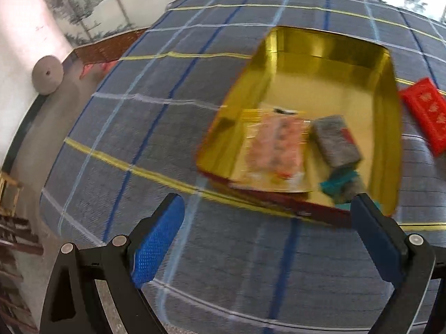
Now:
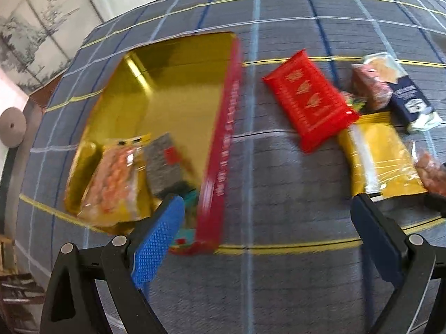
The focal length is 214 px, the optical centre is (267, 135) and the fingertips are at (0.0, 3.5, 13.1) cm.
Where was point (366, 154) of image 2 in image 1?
out of view
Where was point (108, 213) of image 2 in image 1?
[285, 178]
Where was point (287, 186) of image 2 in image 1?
[426, 178]
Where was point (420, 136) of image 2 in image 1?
out of view
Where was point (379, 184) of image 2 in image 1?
out of view
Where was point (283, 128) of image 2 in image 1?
[419, 134]
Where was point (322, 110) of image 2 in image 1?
out of view
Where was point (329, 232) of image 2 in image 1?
out of view
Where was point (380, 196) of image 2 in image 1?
out of view
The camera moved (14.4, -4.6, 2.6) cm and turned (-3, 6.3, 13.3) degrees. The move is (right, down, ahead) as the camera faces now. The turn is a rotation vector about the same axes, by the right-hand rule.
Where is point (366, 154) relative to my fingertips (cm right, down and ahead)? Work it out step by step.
Same point in image 1: out of view, so can't triangulate
Depth ≈ 17.0 cm
Right of the camera ≈ 8.5 cm
Down from the camera ≈ 1.6 cm
From the fingertips = (right, down, depth) - fingertips = (8.5, 1.6, 17.0) - (0.0, 3.5, 13.1) = (8.5, -1.9, 3.9) cm
If I closed now, would that point be between the fingertips? no
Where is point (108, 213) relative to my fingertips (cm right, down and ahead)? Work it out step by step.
Same point in image 1: (285, 178)
Lens distortion: too large to triangulate
Depth ≈ 14.0 cm
Right of the camera ≈ -14.0 cm
Down from the camera ≈ 6.8 cm
From the fingertips = (right, down, depth) - fingertips = (-14.0, 6.8, 14.0) - (0.0, 3.5, 13.1) = (-14.0, 3.3, 0.9) cm
If I closed now, would that point be between the fingertips? no
